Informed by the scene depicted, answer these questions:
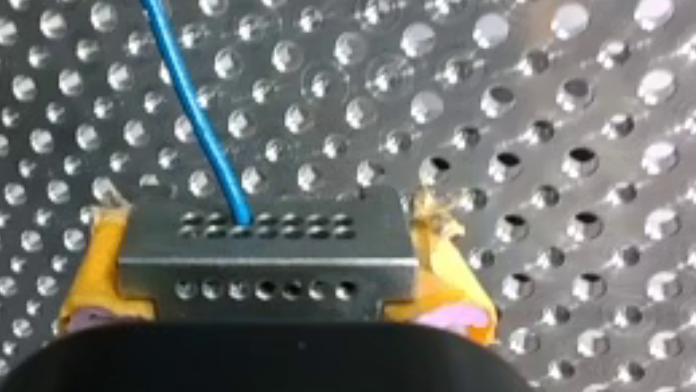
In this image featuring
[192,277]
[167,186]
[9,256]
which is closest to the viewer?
[192,277]

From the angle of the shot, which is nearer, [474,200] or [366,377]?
[366,377]

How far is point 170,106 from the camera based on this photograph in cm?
26.0

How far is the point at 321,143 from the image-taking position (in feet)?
0.83

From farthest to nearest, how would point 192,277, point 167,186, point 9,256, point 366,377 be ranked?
point 9,256 → point 167,186 → point 192,277 → point 366,377

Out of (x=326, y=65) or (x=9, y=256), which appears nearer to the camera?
(x=326, y=65)

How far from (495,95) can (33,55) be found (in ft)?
0.51

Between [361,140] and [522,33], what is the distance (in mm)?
57

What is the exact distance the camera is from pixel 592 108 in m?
0.23

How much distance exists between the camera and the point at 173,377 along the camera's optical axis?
8.0 centimetres

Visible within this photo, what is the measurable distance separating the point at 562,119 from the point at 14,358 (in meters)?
0.25

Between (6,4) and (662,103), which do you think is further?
(6,4)

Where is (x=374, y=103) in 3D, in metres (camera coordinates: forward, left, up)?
(0.242, -0.008, 0.028)

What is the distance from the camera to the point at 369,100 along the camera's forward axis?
242mm

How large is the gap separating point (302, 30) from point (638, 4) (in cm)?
9.0

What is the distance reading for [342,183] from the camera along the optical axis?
0.843ft

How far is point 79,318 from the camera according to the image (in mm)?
114

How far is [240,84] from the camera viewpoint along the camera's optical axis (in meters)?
0.25

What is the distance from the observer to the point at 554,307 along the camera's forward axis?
25.6 cm

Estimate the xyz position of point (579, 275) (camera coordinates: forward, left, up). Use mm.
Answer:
(249, -68, -24)

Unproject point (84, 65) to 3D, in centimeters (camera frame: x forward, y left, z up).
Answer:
(26.3, 8.8, 4.4)

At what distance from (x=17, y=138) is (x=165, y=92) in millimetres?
66
